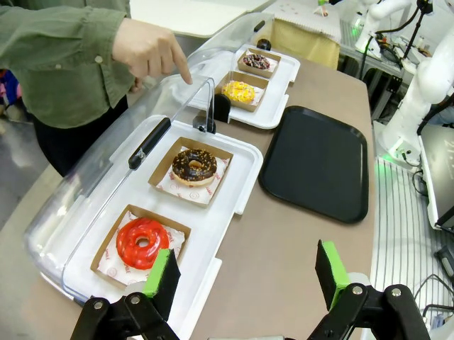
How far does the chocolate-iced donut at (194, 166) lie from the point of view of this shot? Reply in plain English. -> In this image, the depth of the chocolate-iced donut at (194, 166) is roughly 20.6 in.
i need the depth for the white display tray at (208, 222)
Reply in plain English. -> The distance between the lens and the white display tray at (208, 222) is 18.8 in.
